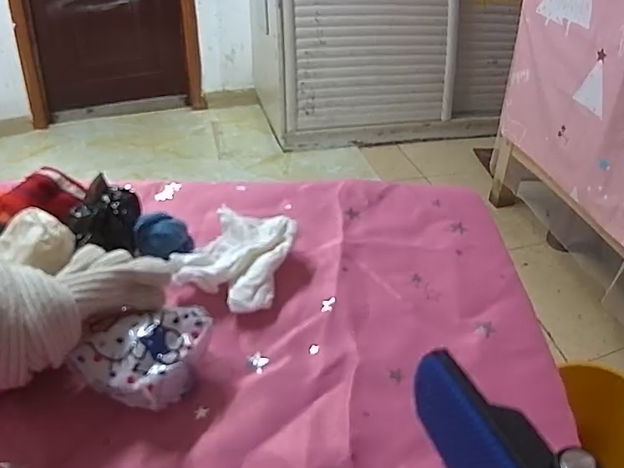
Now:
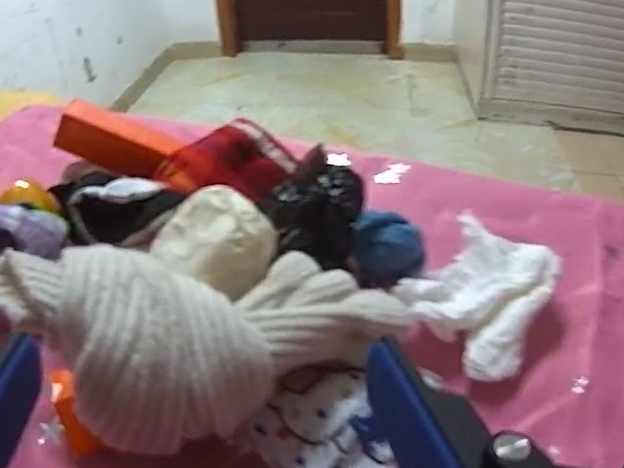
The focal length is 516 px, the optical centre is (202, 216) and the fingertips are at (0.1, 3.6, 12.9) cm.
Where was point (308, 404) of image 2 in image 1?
[110, 337]
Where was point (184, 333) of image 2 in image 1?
[16, 290]
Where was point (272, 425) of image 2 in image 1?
[89, 355]
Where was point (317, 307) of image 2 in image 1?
[103, 268]
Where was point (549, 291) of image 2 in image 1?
[289, 244]
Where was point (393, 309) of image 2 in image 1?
[157, 264]
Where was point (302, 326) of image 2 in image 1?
[94, 280]
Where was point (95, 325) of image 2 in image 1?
out of view
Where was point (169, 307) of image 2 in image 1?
[4, 276]
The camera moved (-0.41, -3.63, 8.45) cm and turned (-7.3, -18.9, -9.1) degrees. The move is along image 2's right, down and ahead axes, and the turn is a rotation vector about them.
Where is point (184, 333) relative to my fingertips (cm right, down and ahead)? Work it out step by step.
In image 1: (16, 290)
Lens distortion: small
With the camera's turn undone = (16, 290) rotated by (7.3, 18.9, 9.1) degrees = (190, 206)
Parallax in y = 206 − 333 = -127 px
Pixels from centre = 206 − 216 = -10 px
Depth = (focal length × move down − pixels from centre × move ahead) / parallax = (516 × (-3.63) − (-10) × 8.45) / (-127) = (-1873.08 − (-84.5)) / (-127) = -1788.58 / (-127) = 14.1 cm
Right of the camera = (x − centre x) × depth / focal length = (184 − 202) × 14.1 / 516 = -0.5 cm
Down from the camera = (y − centre y) × depth / focal length = (333 − 216) × 14.1 / 516 = 3.2 cm
Offset = (right, down, depth) − fingertips = (-0.5, 3.2, 14.1) − (0.1, 3.6, 12.9) = (-0.6, -0.4, 1.2) cm
Between the fingers? maybe
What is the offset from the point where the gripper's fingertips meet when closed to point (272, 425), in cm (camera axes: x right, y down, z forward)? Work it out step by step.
In image 1: (89, 355)
Lens distortion: large, but it has little effect on this depth
With the camera's turn undone = (89, 355) rotated by (7.3, 18.9, 9.1) degrees = (247, 279)
Parallax in y = 279 − 425 = -146 px
Pixels from centre = 279 − 216 = 63 px
Depth = (focal length × move down − pixels from centre × move ahead) / parallax = (516 × (-3.63) − 63 × 8.45) / (-146) = (-1873.08 − 532.35) / (-146) = -2405.43 / (-146) = 16.5 cm
Right of the camera ≈ 2.4 cm
Down from the camera ≈ 7.1 cm
Offset = (right, down, depth) − fingertips = (2.4, 7.1, 16.5) − (0.1, 3.6, 12.9) = (2.3, 3.5, 3.6) cm
Between the fingers? no
